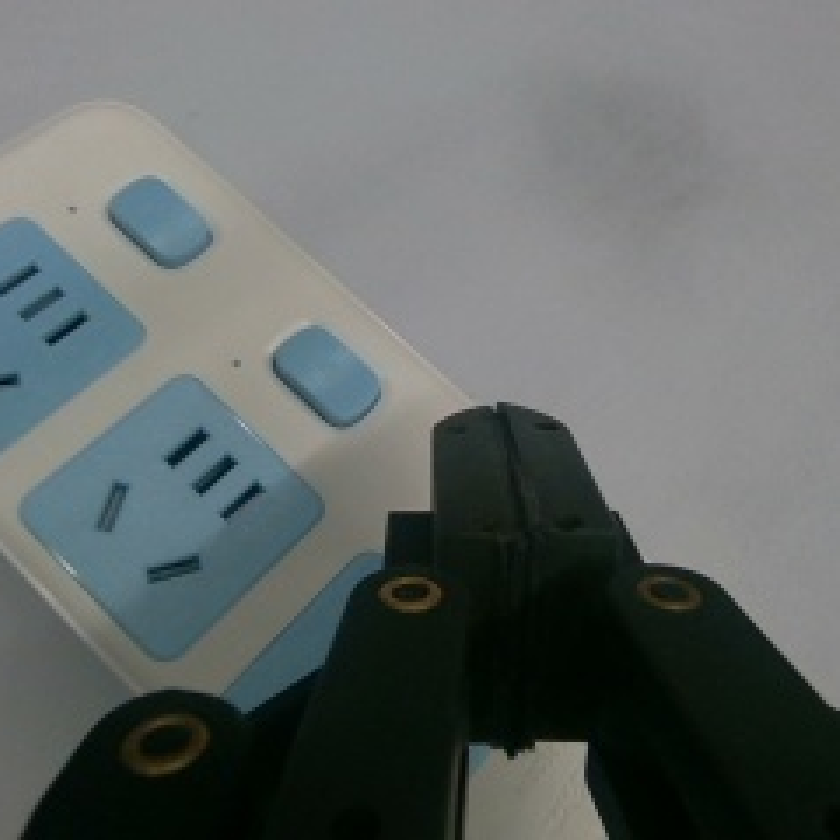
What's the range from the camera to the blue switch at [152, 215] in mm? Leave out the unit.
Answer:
135
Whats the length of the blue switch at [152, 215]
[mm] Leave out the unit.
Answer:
18
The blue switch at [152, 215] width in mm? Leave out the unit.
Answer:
11
